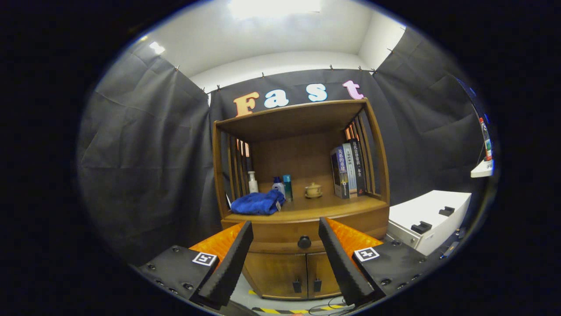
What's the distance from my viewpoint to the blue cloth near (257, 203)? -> Around 0.49 metres
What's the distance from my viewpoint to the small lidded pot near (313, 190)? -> Around 0.69 metres
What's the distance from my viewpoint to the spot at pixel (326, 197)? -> Around 0.67 metres
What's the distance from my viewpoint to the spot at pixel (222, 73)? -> Around 1.71 metres
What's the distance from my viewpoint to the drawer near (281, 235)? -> Around 0.41 metres
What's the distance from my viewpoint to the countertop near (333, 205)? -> Around 0.51 metres
